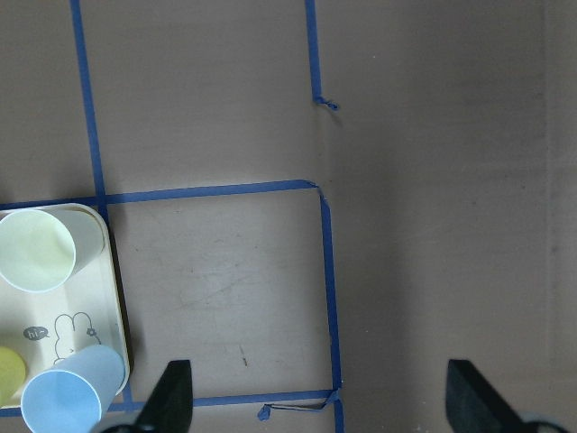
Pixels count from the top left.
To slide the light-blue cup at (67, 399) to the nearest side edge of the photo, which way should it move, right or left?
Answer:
left
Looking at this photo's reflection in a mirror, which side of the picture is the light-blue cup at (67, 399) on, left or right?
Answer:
right
